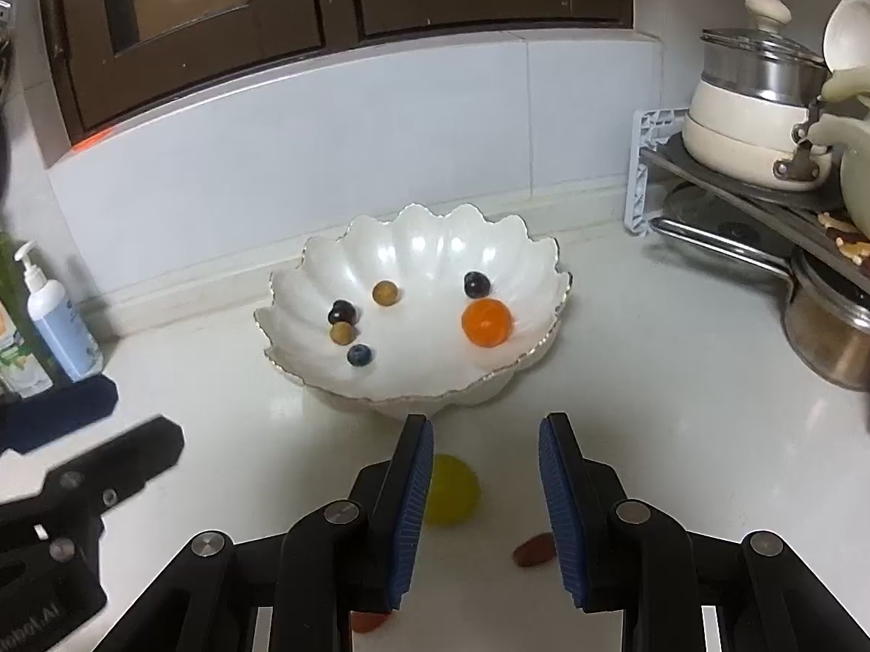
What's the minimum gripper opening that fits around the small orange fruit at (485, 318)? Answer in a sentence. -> It measures about 0.045 m.
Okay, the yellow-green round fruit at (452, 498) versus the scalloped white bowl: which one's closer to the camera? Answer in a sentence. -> The yellow-green round fruit is in front.
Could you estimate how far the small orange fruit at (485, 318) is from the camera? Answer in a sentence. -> That's 0.399 m.
